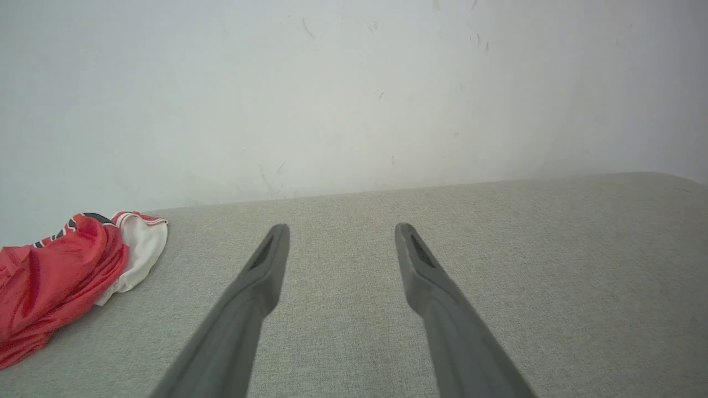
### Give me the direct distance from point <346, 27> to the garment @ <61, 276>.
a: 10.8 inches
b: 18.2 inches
b

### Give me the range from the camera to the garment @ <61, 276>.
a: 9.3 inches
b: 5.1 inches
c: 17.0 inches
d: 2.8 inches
a

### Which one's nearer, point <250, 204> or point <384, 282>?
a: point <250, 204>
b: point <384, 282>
b

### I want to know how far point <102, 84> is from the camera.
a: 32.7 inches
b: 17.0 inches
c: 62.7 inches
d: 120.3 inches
b

